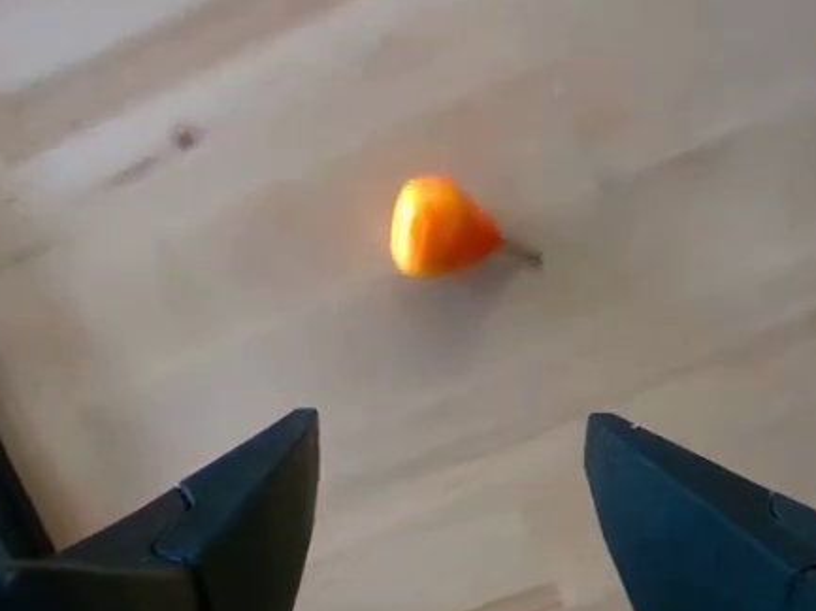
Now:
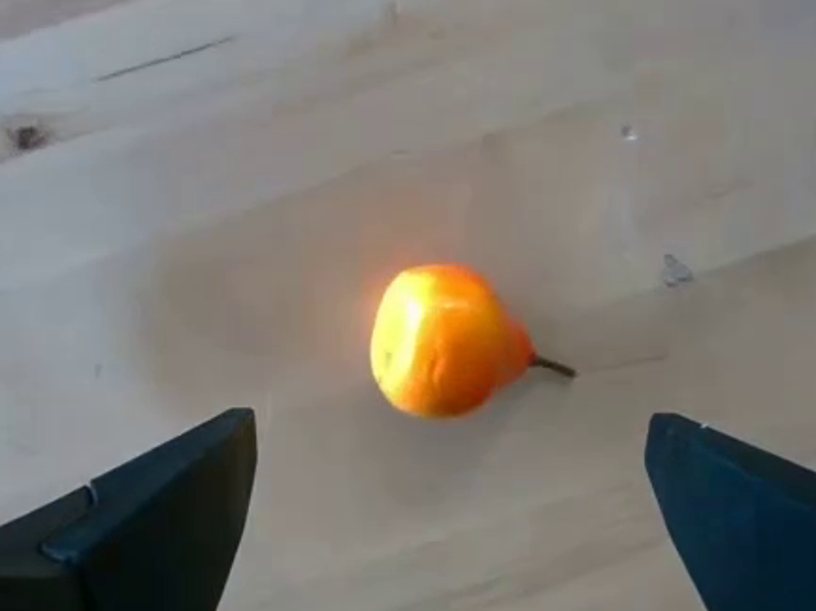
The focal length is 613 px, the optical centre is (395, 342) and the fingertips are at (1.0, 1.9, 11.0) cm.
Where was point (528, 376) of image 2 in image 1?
[505, 259]
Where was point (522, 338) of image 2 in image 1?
[487, 218]
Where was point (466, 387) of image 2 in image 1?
[446, 250]
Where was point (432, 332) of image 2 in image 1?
[419, 214]
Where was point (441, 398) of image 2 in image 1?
[429, 258]
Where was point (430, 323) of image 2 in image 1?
[418, 209]
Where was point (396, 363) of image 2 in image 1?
[401, 241]
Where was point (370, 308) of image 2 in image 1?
[389, 214]
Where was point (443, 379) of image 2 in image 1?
[429, 244]
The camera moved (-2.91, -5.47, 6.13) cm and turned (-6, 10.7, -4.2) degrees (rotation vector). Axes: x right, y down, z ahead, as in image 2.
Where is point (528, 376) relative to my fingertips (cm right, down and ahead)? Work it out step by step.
Match in image 1: (505, 259)
Lens distortion: small
With the camera's turn undone = (505, 259) rotated by (6, -10.7, 4.2) degrees = (398, 198)
Disparity in y = 198 - 376 = -178 px
Pixels from centre = 198 - 342 = -144 px
Depth = (focal length * move down - pixels from centre * move ahead) / disparity = (613 * (-5.47) - (-144) * 6.13) / (-178) = (-3353.11 - (-882.72)) / (-178) = -2470.39 / (-178) = 13.9 cm
Right of the camera = (x - centre x) * depth / focal length = (528 - 395) * 13.9 / 613 = 3.0 cm
Down from the camera = (y - centre y) * depth / focal length = (376 - 342) * 13.9 / 613 = 0.8 cm
From the fingertips = (right, down, depth) - fingertips = (3.0, 0.8, 13.9) - (1.0, 1.9, 11.0) = (2.0, -1.1, 2.9) cm
Between the fingers? no
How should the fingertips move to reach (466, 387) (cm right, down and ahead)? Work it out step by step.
Match in image 1: (446, 250)
Lens distortion: small
With the camera's turn undone = (446, 250) rotated by (6, -10.7, 4.2) degrees = (340, 183)
Disparity in y = 183 - 387 = -204 px
Pixels from centre = 183 - 342 = -159 px
Depth = (focal length * move down - pixels from centre * move ahead) / disparity = (613 * (-5.47) - (-159) * 6.13) / (-204) = (-3353.11 - (-974.67)) / (-204) = -2378.44 / (-204) = 11.7 cm
Right of the camera = (x - centre x) * depth / focal length = (466 - 395) * 11.7 / 613 = 1.4 cm
Down from the camera = (y - centre y) * depth / focal length = (387 - 342) * 11.7 / 613 = 0.9 cm
From the fingertips = (right, down, depth) - fingertips = (1.4, 0.9, 11.7) - (1.0, 1.9, 11.0) = (0.4, -1.0, 0.7) cm
Between the fingers? maybe
